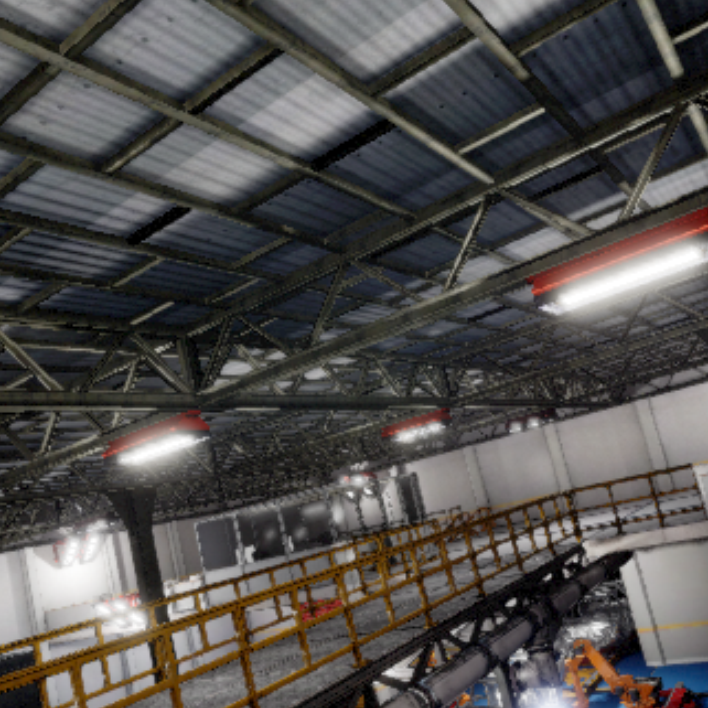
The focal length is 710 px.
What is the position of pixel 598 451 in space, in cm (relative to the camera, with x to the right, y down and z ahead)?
(1018, 412, 2867)

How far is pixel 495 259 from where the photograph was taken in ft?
32.3

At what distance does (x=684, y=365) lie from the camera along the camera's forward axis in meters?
20.1

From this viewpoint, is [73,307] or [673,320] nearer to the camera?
[73,307]

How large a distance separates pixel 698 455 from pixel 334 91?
2576cm

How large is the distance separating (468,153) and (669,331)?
833cm

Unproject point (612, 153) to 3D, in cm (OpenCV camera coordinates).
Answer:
(272, -206, 752)

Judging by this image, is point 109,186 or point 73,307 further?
point 73,307

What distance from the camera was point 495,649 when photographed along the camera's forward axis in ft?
35.8

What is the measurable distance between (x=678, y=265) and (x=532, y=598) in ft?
30.7

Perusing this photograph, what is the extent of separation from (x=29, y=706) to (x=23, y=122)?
19.1 metres

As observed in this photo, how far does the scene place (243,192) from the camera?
21.6ft

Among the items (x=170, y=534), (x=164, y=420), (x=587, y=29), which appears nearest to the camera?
(x=587, y=29)

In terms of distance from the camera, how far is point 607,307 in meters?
14.2

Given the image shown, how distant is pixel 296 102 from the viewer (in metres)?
5.42

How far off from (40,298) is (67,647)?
27878 millimetres

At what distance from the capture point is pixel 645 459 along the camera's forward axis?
90.7ft

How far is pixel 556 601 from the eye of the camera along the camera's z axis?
1353cm

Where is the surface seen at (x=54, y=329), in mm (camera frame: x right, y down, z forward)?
(-3459, -239, 8348)

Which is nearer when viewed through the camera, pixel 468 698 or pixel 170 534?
pixel 468 698

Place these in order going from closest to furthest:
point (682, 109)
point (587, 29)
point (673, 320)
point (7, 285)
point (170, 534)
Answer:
point (587, 29)
point (682, 109)
point (7, 285)
point (673, 320)
point (170, 534)

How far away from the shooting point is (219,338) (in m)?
9.42

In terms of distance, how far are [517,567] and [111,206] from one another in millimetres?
12146
